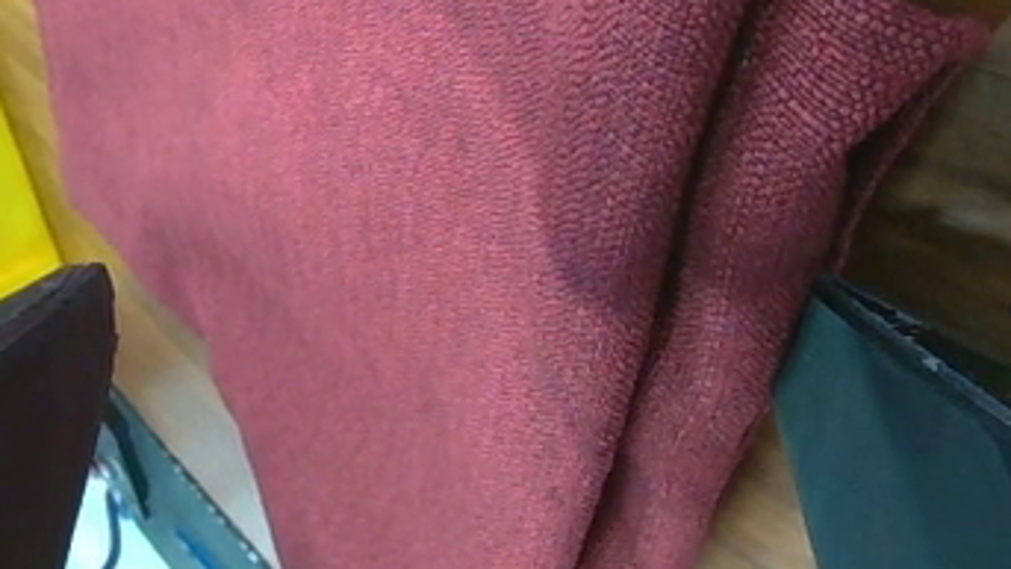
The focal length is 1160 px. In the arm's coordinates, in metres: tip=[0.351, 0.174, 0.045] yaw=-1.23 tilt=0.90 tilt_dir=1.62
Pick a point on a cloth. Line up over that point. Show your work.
Cloth: pixel (467, 89)
Going straight down, the gripper lands at: (535, 227)
Offset right in the image ≈ -0.025 m
Offset up in the image ≈ 0.006 m
Image right, in the arm's axes = (cos(yaw), sin(yaw)) = (cos(-1.23), sin(-1.23)) = (0.334, -0.942)
Image up, in the arm's axes = (-sin(yaw), cos(yaw)) = (0.942, 0.334)
Move = offset right × image right + offset up × image up = -0.025 × (0.334, -0.942) + 0.006 × (0.942, 0.334) = (-0.003, 0.026) m
Target = tip + move = (0.351, 0.174) + (-0.003, 0.026) = (0.348, 0.200) m
Length of the move = √((-0.003)² + 0.026²) = 0.026 m
Already lined up (within 0.02 m)? 0.026 ≥ 0.02, so no
